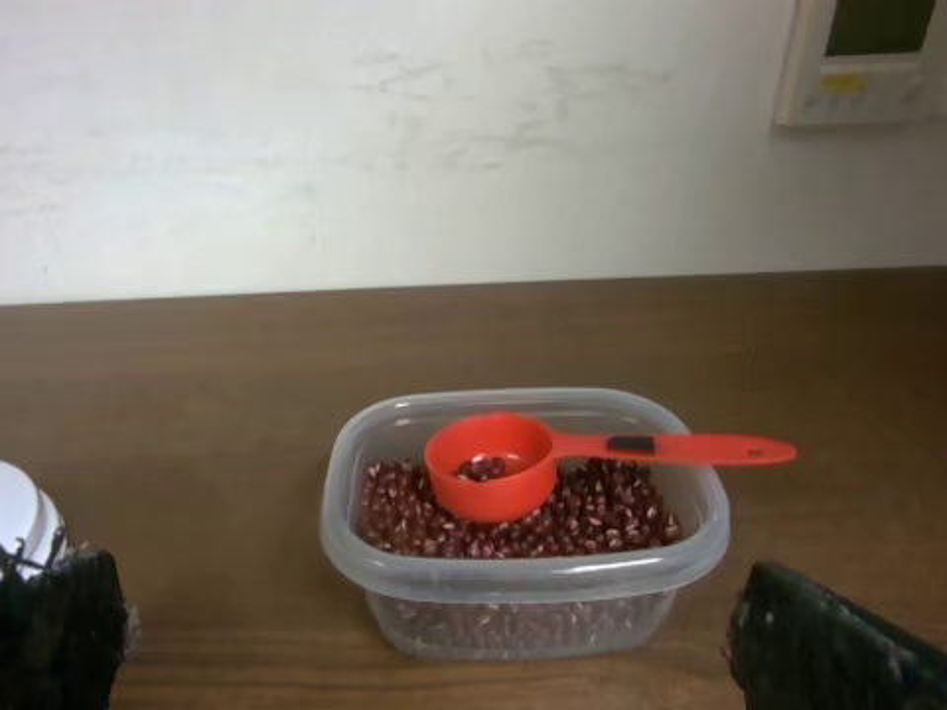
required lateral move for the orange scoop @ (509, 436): right
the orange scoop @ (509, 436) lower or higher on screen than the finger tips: higher
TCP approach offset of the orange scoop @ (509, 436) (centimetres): 19.2
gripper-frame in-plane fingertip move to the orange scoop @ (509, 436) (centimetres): 3.4 right and 9.3 down
